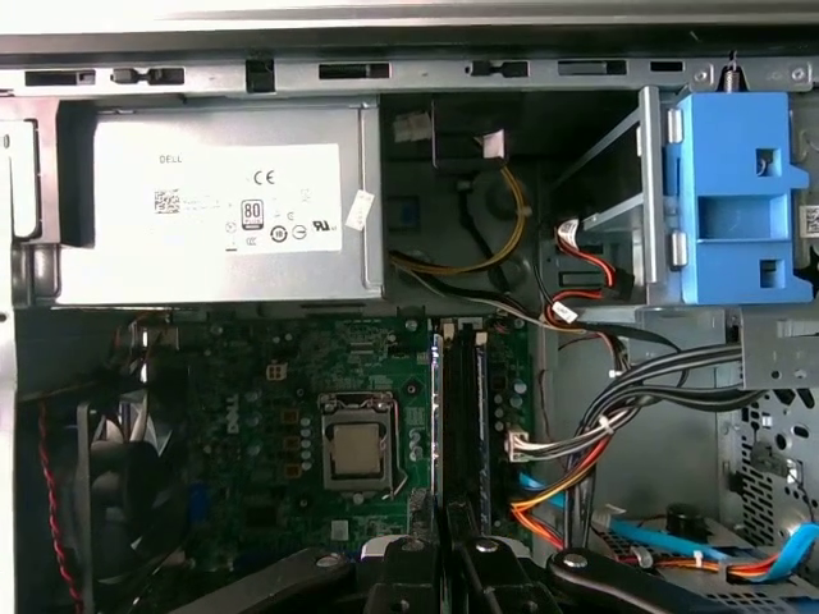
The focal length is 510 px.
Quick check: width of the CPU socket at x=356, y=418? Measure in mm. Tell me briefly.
The real-world width of the CPU socket at x=356, y=418 is close to 47 mm.
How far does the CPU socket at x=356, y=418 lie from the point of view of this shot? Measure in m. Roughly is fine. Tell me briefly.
From where the picture was taken, the CPU socket at x=356, y=418 is about 0.34 m away.
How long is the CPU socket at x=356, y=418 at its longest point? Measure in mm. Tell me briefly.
The span of the CPU socket at x=356, y=418 along its longest direction is 66 mm.
